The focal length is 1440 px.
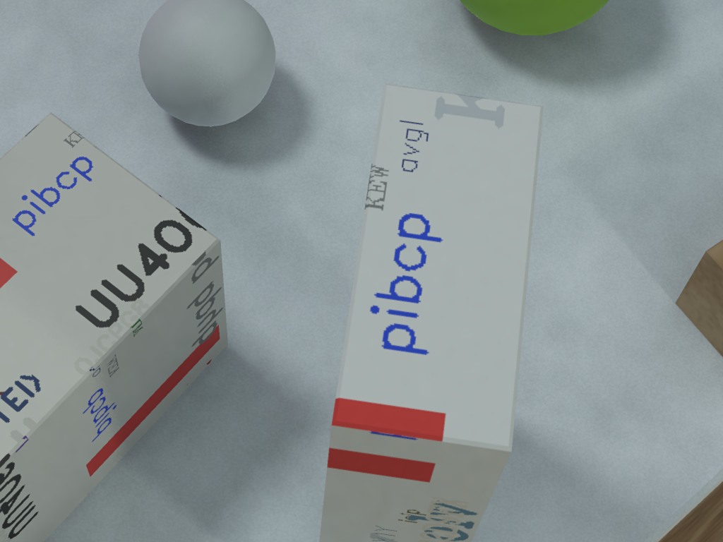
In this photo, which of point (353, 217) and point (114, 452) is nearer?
point (114, 452)

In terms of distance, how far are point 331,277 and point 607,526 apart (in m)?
0.125

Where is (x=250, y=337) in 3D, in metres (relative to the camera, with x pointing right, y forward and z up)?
(-0.037, 0.485, -0.022)

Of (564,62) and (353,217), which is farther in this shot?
(564,62)

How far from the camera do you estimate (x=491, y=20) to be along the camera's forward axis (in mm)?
523

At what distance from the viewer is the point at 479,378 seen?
296mm

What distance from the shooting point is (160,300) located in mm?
406

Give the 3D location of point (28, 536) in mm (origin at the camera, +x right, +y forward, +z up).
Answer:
(-100, 435, -80)

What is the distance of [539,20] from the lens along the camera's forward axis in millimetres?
513

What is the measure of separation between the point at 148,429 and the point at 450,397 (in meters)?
0.196

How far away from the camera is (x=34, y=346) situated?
0.397 m

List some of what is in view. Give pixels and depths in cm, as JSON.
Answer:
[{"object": "ball", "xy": [207, 59], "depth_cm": 48.2}]

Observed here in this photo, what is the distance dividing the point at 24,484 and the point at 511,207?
0.173 meters

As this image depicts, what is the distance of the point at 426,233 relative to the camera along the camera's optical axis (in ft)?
1.019

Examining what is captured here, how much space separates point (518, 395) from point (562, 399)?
0.58 inches

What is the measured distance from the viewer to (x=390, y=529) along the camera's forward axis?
349 mm

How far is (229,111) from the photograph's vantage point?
1.628ft
